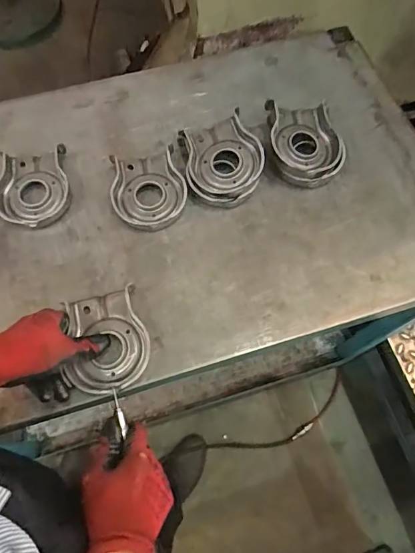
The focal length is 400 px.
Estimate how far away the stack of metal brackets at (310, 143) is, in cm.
59.2
